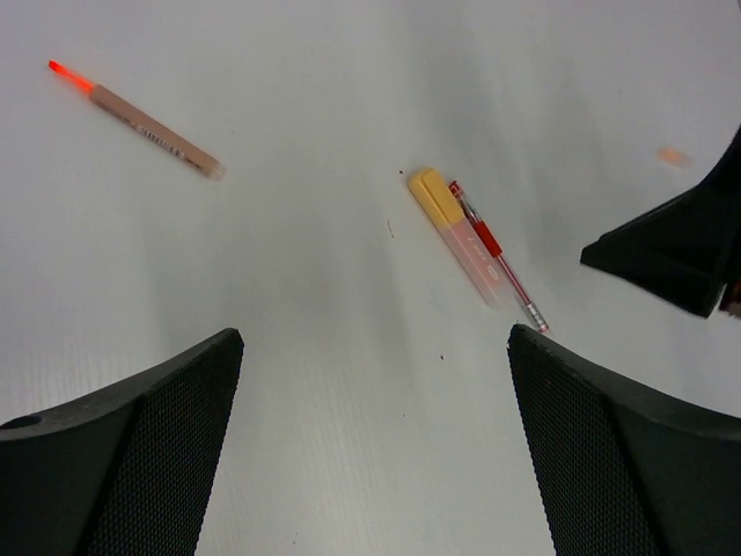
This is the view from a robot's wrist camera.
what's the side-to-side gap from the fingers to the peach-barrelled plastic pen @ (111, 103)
151 mm to the left.
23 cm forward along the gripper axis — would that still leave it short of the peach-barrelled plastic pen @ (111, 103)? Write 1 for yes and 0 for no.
0
